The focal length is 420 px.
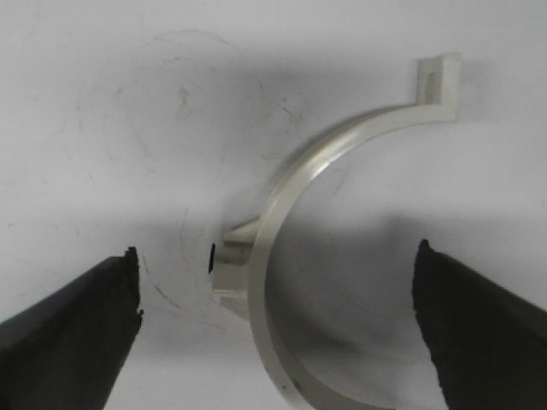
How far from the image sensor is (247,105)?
5.85 inches

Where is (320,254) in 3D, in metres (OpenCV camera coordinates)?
(0.017, 0.025, 0.156)

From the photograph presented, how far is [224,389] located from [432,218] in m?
0.10

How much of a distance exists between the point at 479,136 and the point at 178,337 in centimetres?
13.4

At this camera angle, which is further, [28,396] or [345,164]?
[345,164]

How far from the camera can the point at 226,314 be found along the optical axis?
6.20 inches

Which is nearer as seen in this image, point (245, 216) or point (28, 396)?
point (28, 396)

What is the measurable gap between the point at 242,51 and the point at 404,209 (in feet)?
0.27

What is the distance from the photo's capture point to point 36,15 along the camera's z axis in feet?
0.47

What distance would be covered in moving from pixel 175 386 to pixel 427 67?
14.9 cm

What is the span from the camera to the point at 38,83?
0.477 feet

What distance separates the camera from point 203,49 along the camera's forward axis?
0.15 metres

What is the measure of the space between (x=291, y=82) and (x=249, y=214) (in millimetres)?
50

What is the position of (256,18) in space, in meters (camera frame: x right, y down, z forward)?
(-0.006, -0.058, 0.146)

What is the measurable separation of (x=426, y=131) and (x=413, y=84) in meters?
0.02

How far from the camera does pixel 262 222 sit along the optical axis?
0.14 metres

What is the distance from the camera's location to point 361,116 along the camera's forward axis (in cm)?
15.0

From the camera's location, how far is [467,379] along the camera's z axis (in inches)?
3.51

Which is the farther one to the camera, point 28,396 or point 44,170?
point 44,170

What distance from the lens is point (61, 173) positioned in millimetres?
149

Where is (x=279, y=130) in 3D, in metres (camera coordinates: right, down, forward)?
(0.002, -0.020, 0.150)
